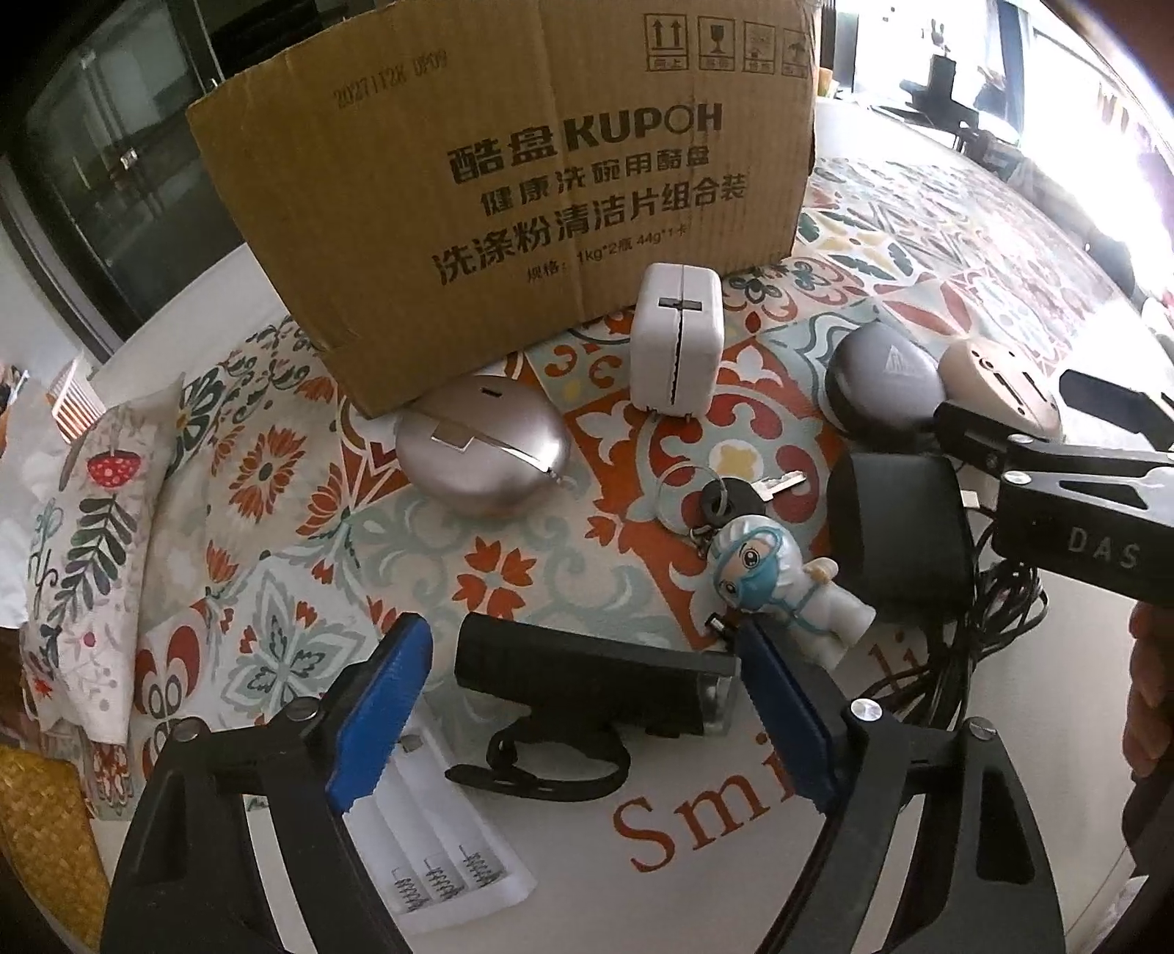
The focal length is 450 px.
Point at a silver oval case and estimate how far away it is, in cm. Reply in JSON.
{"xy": [485, 459], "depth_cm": 13.4}
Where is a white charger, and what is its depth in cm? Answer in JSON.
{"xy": [679, 342], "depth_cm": 13.0}
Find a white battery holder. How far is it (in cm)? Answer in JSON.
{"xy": [434, 845], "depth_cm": 9.9}
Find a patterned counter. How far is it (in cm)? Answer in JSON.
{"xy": [243, 470], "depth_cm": 18.4}
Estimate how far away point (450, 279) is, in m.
0.140
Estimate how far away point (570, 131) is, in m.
0.110
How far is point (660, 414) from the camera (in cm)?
16.7
